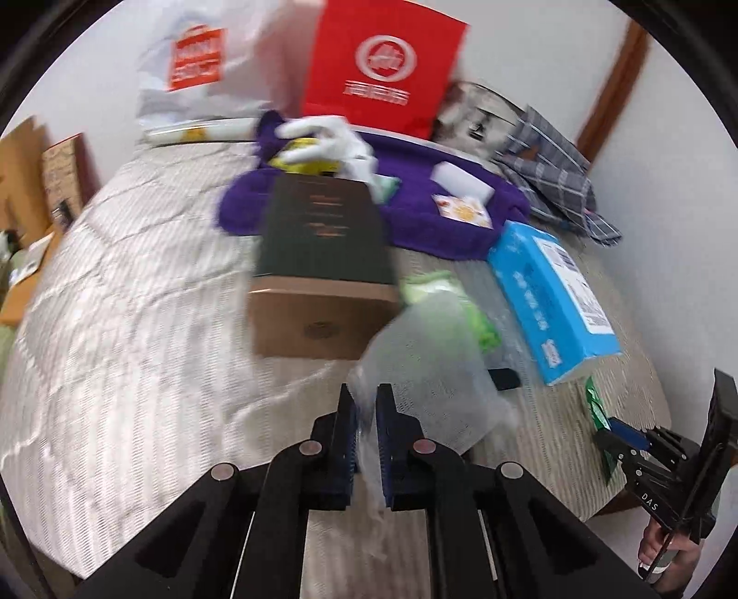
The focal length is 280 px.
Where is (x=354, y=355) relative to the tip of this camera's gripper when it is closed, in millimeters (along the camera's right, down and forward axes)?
(-6, -12, 52)

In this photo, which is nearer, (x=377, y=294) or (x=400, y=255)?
(x=377, y=294)

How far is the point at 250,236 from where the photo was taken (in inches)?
9.04

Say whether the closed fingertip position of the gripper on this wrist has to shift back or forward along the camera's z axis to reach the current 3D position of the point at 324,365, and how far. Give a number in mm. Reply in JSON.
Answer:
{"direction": "forward", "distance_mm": 50}

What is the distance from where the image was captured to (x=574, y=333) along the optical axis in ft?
0.597

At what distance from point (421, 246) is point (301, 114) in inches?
13.05

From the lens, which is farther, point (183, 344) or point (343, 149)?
point (343, 149)

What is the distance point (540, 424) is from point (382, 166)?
1.169ft

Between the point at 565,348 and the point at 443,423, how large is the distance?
14.0 cm

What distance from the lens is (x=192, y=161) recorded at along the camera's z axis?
28.3cm

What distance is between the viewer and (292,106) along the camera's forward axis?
1.245 ft

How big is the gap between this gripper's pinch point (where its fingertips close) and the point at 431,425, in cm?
3.9

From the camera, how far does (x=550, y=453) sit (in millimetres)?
180

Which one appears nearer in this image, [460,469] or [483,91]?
[460,469]

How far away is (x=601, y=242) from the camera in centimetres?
38.9

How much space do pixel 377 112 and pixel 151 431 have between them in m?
0.504

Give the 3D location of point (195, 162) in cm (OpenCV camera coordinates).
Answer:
(-22.4, -20.9, 28.3)

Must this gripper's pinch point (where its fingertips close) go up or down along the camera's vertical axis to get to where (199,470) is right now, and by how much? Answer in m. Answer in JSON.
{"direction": "down", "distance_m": 0.050}

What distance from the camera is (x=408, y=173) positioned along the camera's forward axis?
1.149ft

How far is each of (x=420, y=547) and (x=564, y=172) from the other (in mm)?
501

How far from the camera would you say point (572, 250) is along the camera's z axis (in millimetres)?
419

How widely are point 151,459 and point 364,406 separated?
13.3 cm

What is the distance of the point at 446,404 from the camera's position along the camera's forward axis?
138 mm

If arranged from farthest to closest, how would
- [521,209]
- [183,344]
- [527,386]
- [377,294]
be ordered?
[521,209] → [527,386] → [183,344] → [377,294]

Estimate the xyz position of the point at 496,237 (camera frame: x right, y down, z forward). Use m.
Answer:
(0.139, -0.087, 0.267)

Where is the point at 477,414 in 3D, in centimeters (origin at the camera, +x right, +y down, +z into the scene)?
(6.1, 5.1, 14.0)

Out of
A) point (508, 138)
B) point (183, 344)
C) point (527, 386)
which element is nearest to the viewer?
point (183, 344)
